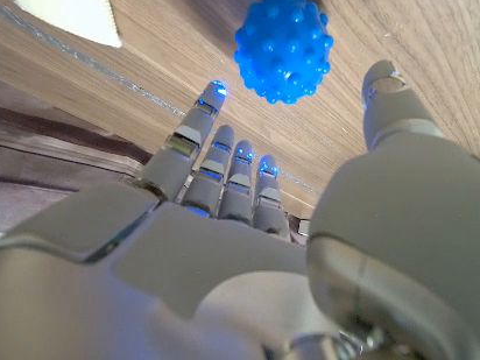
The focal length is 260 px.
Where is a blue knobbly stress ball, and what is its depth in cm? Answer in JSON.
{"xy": [283, 40], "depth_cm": 13.6}
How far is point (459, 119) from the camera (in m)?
0.23
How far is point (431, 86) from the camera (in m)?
0.20
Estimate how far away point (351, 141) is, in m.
0.32
